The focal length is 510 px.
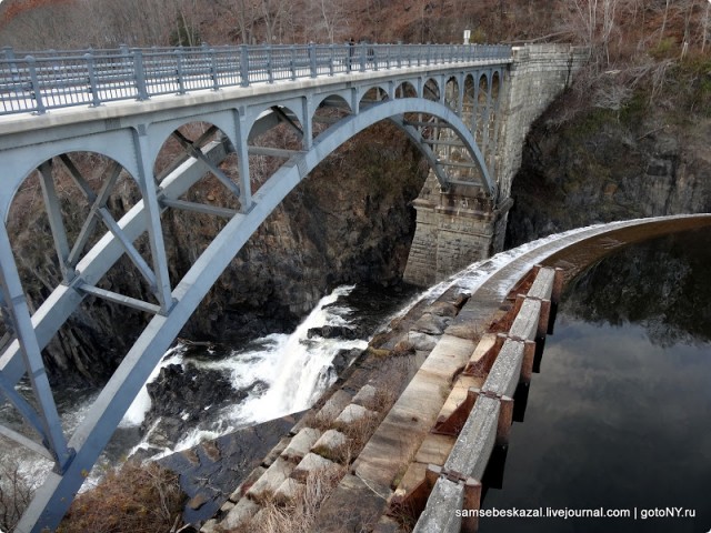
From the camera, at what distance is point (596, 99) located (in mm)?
25531

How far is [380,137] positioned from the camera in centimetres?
2611

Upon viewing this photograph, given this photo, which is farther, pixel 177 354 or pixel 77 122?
pixel 177 354

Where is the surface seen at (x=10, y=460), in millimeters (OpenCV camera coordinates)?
(-10821, 6082, 15977)

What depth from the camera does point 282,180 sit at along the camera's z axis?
9.61m

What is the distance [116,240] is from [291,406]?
31.1 feet

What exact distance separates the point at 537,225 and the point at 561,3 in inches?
605

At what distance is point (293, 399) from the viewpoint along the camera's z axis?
1647 centimetres

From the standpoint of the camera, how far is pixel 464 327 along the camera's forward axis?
10266 mm

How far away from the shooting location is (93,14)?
1414 inches

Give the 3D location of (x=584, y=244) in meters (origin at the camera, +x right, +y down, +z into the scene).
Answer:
(6.63, -0.63, 14.71)

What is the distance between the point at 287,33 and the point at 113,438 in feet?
100

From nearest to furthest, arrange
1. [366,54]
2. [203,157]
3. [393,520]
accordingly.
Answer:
[393,520]
[203,157]
[366,54]

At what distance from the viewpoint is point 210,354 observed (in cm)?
2106

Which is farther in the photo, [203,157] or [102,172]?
[102,172]

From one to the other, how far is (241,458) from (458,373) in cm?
509

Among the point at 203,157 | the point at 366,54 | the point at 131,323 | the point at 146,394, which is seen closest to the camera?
the point at 203,157

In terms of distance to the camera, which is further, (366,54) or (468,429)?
(366,54)

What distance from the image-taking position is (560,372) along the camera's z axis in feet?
31.8

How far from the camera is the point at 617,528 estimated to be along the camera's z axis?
6773mm

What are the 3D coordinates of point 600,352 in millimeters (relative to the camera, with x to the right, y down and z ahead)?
(4972, 1747, 10336)

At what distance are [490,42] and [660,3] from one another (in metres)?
9.35

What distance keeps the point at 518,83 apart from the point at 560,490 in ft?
60.3
